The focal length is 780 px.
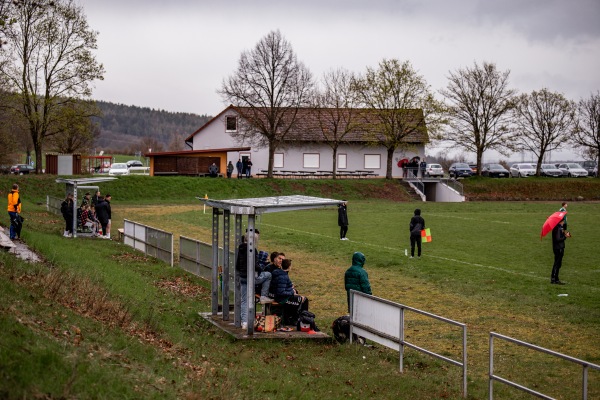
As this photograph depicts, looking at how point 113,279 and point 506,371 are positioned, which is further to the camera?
point 113,279

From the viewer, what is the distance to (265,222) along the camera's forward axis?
134ft

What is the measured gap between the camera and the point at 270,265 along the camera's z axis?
16234mm

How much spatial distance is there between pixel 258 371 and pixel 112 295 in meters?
5.06

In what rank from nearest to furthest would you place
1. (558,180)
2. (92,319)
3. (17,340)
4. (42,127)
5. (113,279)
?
(17,340) < (92,319) < (113,279) < (42,127) < (558,180)

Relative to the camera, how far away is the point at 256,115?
68.6 metres

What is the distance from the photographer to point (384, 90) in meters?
71.5

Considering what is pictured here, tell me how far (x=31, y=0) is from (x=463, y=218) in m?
30.8

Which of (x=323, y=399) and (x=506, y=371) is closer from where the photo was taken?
(x=323, y=399)

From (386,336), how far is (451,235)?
71.2ft

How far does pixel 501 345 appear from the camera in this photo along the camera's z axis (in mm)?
15094

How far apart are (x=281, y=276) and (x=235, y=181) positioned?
1925 inches

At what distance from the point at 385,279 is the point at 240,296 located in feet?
26.5

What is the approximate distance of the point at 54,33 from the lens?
190 feet

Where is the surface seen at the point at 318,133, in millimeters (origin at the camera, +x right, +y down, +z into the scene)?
(1829, -6576, 77562)

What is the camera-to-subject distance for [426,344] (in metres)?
15.1

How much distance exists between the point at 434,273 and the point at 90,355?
14.9 m

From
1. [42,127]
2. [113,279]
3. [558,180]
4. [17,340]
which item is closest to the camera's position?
[17,340]

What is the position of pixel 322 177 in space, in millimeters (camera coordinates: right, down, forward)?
(2139, -2139, 74562)

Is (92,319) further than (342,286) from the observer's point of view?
No

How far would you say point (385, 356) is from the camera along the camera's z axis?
46.5 ft

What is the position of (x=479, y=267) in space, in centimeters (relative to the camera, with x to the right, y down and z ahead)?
(564, 212, 2464)

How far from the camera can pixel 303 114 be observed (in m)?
77.9
